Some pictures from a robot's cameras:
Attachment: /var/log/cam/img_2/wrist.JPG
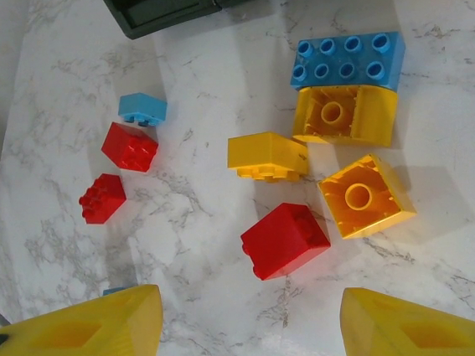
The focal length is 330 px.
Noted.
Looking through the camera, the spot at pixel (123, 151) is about 30 centimeters away.
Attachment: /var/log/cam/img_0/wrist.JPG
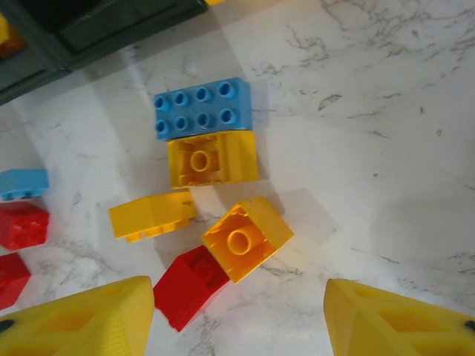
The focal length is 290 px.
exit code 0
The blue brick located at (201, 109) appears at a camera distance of 18 centimeters.
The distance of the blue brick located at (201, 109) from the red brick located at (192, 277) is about 10 centimeters.
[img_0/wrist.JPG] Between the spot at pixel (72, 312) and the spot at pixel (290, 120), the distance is 15 centimeters.
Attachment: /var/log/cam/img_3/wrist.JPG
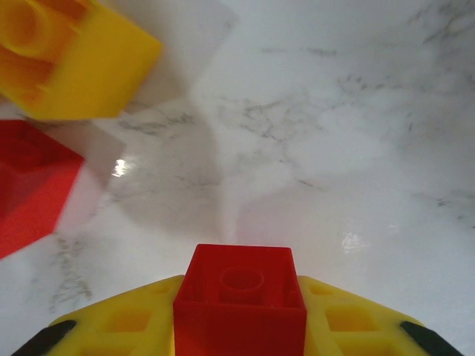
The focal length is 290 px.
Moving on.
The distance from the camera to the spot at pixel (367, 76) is 10 centimeters.
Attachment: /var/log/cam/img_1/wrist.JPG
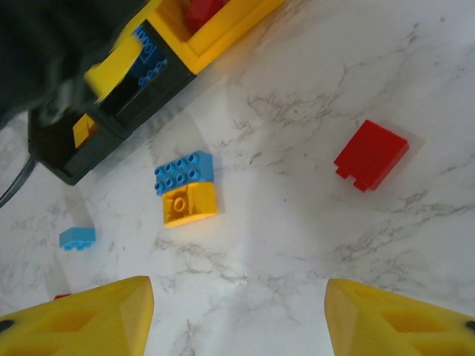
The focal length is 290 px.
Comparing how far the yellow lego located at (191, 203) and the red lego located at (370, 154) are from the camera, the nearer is the red lego.
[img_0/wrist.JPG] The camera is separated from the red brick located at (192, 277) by 18 centimeters.
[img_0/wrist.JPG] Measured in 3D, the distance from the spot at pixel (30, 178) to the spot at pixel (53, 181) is 2 centimeters.
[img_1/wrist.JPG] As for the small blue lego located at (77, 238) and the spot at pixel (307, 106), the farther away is the small blue lego located at (77, 238).
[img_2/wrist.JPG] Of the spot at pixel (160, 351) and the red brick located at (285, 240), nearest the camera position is the red brick located at (285, 240).
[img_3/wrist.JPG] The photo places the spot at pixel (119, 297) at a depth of 8 centimeters.
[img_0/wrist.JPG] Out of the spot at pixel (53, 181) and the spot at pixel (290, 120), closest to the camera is the spot at pixel (290, 120).
